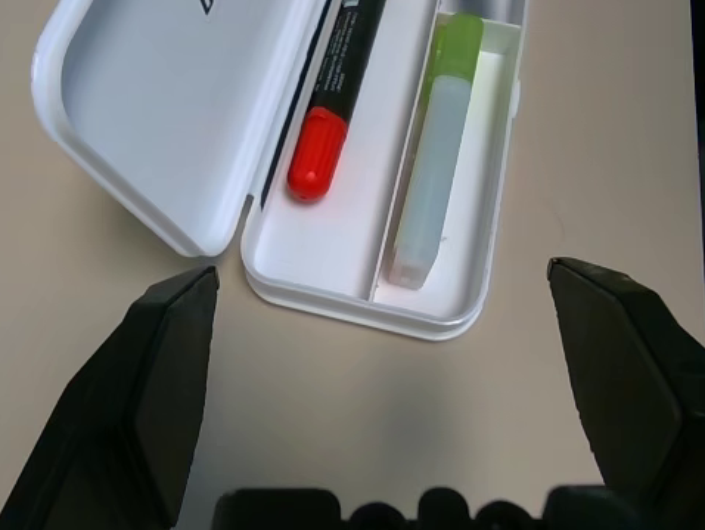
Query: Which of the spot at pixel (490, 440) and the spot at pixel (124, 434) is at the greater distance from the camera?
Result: The spot at pixel (490, 440)
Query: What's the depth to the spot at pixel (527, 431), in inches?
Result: About 7.8 in
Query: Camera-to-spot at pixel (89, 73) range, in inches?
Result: About 5.5 in
